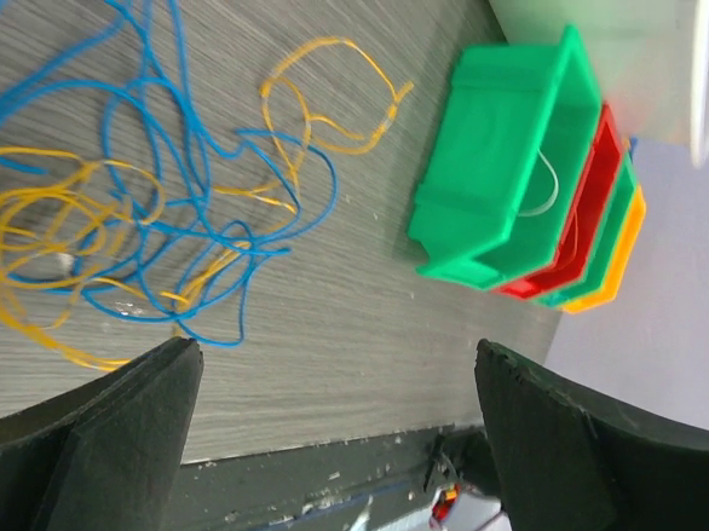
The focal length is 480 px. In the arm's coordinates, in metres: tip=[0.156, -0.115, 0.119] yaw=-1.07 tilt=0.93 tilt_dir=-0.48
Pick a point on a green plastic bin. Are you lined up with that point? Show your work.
Green plastic bin: pixel (524, 99)
Where the gripper would land if lowered straight down: (158, 268)
Error right in the picture ≈ 0.233 m
Error up in the picture ≈ 0.070 m
Picture right, in the arm's axes = (cos(yaw), sin(yaw)) = (cos(-1.07), sin(-1.07)) = (0.480, -0.877)
Picture up, in the arm's axes = (-sin(yaw), cos(yaw)) = (0.877, 0.480)
Move = error right · picture right + error up · picture up = 0.233 · (0.480, -0.877) + 0.070 · (0.877, 0.480) = (0.173, -0.171) m
New position = tip + move = (0.156, -0.115) + (0.173, -0.171) = (0.329, -0.286) m
Distance to move = √(0.173² + (-0.171)²) = 0.243 m
Lined up (within 0.02 m)? 0.243 ≥ 0.02, so no
